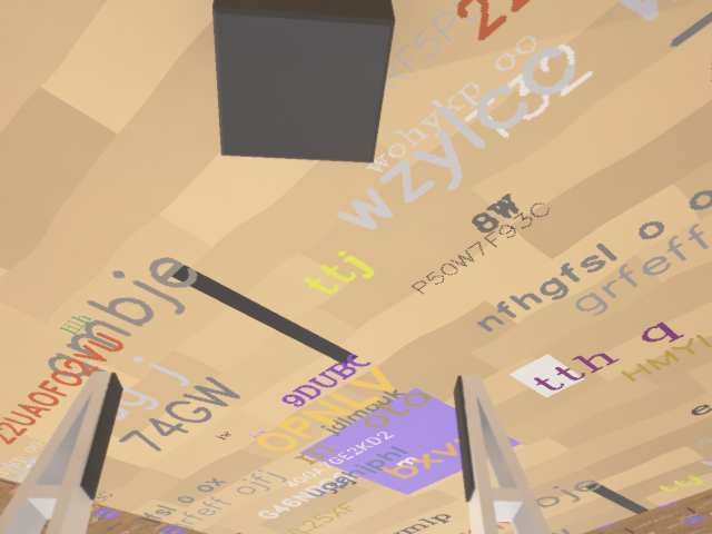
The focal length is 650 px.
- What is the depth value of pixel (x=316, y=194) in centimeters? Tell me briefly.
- Depth: 27.0 cm.
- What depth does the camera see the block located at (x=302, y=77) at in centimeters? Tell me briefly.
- Around 17.8 cm.
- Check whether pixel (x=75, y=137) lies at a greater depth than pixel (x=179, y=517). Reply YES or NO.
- NO
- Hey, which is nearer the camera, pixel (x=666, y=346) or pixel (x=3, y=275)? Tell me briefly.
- Pixel (x=3, y=275) is closest.
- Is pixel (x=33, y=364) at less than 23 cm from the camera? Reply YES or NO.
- NO
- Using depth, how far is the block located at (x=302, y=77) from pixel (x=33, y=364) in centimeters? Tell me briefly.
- Looks like 25.4 cm.
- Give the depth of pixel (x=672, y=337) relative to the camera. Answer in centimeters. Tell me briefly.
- 36.1 cm from the camera.
